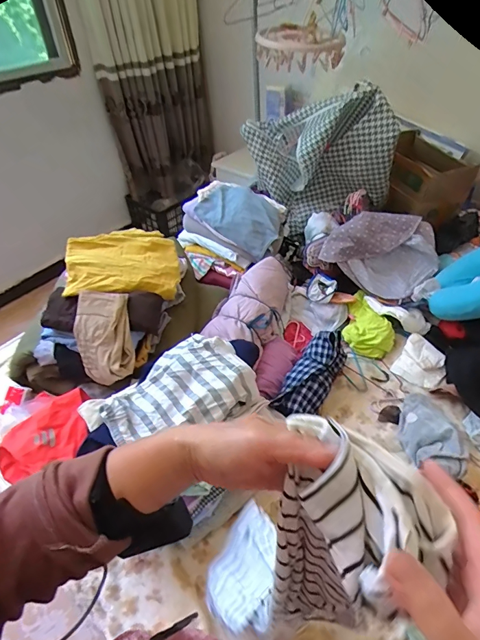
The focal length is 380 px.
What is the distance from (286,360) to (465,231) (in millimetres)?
831

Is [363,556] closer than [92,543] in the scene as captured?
Yes

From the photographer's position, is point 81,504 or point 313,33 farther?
point 313,33

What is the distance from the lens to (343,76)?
5.588 feet

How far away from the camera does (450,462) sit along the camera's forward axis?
2.659 feet

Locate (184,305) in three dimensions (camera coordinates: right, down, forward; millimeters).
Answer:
(-167, -43, 1164)

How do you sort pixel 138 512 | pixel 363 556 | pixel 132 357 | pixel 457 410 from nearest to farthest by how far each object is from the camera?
1. pixel 363 556
2. pixel 138 512
3. pixel 132 357
4. pixel 457 410

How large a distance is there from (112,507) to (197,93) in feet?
7.539

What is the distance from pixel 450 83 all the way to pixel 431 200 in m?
0.494

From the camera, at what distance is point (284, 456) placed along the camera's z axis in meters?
0.271

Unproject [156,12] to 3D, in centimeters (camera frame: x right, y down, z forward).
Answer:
(-38.2, -141.0, 176.0)

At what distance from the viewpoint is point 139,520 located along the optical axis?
0.330m

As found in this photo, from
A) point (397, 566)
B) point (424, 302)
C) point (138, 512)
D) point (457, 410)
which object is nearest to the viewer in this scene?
point (397, 566)

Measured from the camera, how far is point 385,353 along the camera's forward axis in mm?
1099

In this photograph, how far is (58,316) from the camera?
90.3 cm

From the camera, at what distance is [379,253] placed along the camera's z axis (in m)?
1.227

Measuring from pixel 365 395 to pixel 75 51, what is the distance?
1790mm

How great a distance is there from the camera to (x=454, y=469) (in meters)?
0.803

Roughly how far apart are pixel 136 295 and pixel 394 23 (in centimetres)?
125.0

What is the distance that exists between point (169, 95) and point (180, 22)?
1.038ft

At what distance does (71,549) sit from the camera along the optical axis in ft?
0.967

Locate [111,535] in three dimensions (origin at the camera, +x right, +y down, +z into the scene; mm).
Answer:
(-104, 174, 309)

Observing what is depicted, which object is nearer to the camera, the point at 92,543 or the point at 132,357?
the point at 92,543
